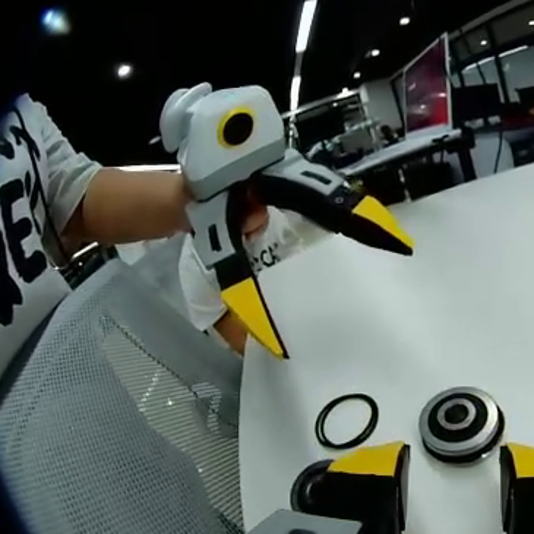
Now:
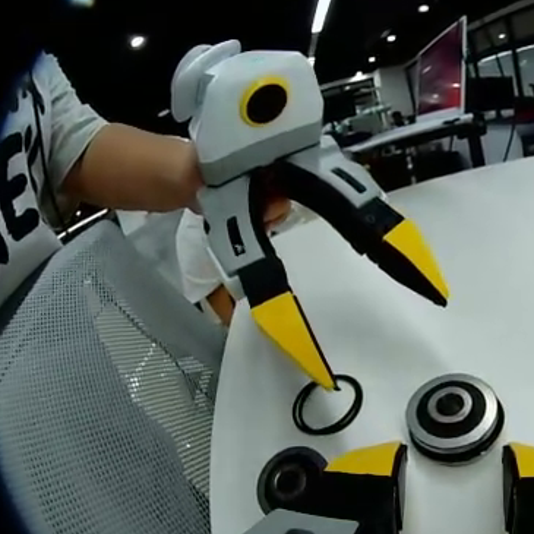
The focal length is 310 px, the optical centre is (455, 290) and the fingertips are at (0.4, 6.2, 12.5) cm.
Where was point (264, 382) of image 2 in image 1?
[285, 403]
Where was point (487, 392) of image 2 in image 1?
[489, 401]
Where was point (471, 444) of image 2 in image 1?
[475, 447]
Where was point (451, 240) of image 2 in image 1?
[444, 255]
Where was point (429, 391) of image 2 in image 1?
[438, 403]
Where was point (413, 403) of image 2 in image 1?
[424, 414]
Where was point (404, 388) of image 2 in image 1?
[415, 403]
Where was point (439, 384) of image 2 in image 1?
[447, 396]
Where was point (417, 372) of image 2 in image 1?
[425, 386]
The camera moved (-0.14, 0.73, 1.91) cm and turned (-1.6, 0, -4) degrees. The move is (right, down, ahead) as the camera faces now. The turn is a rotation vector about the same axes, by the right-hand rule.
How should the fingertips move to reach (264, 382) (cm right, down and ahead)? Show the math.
Same point in image 1: (285, 403)
Lens distortion: too large to triangulate
Depth by eye ≈ 18.0 cm
Right of the camera ≈ -13.3 cm
Down from the camera ≈ 6.4 cm
From the fingertips = (right, down, depth) - fingertips = (-13.3, 6.4, 18.0) - (0.4, 6.2, 12.5) = (-13.7, 0.2, 5.5) cm
If I closed now, would that point be between the fingertips? no
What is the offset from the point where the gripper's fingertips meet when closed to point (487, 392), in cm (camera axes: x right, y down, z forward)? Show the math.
Same point in image 1: (489, 401)
Lens distortion: small
With the camera's turn undone = (489, 401) rotated by (1.6, 0, 4) degrees = (481, 393)
Disparity in x = 481 - 487 = -6 px, too small to triangulate
Depth by eye ≈ 13.2 cm
Right of the camera ≈ 1.4 cm
Down from the camera ≈ 4.5 cm
From the fingertips = (right, down, depth) - fingertips = (1.4, 4.5, 13.2) - (0.4, 6.2, 12.5) = (1.0, -1.7, 0.7) cm
If I closed now, would that point be between the fingertips? maybe
